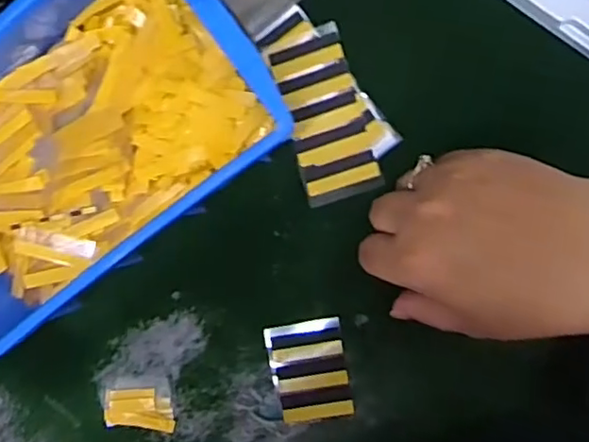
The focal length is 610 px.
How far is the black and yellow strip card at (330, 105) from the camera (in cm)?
33.2
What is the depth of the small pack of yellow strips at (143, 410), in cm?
35.6
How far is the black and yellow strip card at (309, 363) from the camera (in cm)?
34.5
